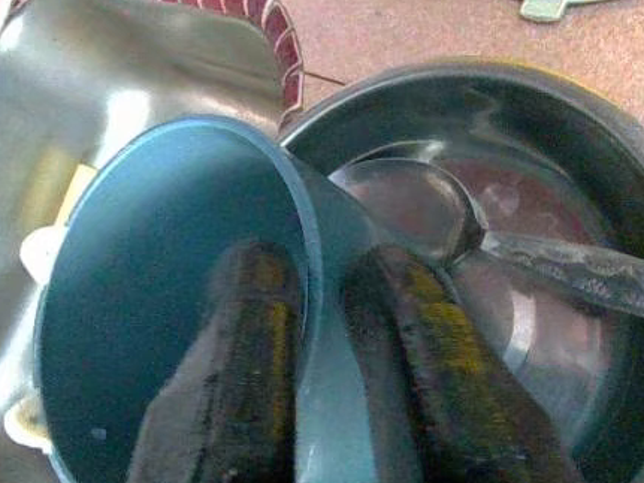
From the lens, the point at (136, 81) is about 496 millimetres away.
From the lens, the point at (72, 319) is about 152 millimetres away.
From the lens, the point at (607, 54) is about 185 millimetres away.
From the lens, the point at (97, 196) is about 148 millimetres away.
